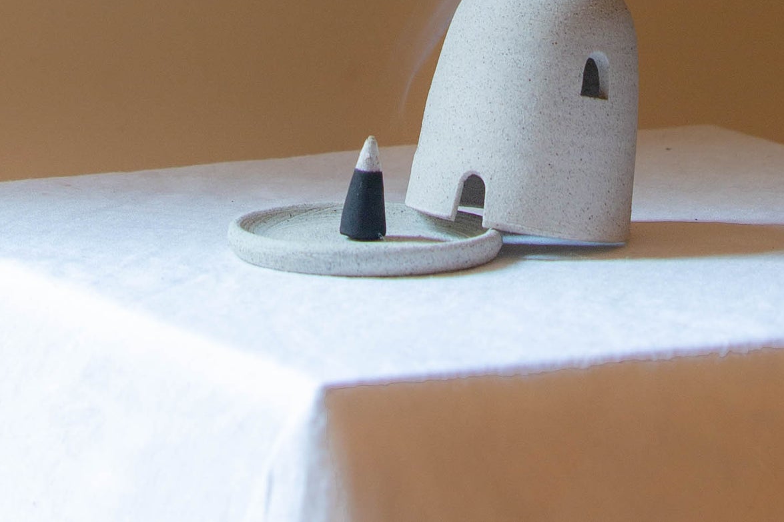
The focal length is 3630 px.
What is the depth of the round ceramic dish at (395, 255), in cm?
99.8
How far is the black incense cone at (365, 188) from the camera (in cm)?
101.1
